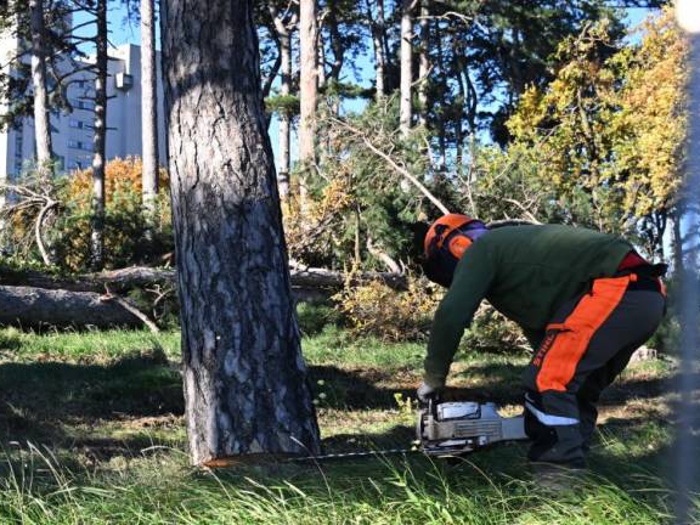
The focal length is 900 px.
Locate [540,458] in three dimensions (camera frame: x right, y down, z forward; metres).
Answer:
(0.76, 0.78, 3.60)

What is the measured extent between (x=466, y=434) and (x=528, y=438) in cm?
26

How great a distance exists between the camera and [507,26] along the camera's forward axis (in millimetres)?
26826

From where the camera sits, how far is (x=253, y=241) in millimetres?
4727

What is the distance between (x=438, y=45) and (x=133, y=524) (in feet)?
104

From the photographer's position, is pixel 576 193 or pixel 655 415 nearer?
pixel 655 415

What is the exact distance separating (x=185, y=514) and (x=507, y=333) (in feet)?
35.4

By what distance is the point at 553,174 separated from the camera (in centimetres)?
1819

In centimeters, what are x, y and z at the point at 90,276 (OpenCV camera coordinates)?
(-395, 21, 1363)

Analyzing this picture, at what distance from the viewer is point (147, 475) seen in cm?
406

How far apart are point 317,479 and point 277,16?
2823 cm

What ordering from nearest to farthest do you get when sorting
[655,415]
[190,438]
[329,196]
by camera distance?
[190,438] < [655,415] < [329,196]

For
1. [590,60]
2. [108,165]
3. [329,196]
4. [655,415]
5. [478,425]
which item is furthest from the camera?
[108,165]

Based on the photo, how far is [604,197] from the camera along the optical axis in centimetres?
1625

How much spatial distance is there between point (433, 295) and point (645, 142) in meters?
6.46

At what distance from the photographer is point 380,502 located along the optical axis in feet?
11.0

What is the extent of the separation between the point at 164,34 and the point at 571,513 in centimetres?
336

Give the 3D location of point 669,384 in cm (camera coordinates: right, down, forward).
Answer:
(70, 27, 198)

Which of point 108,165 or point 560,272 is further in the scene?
point 108,165

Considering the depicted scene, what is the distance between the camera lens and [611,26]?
27.8m

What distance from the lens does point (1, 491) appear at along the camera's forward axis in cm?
356

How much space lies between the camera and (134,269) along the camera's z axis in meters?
13.7

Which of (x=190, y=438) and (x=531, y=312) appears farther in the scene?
(x=190, y=438)
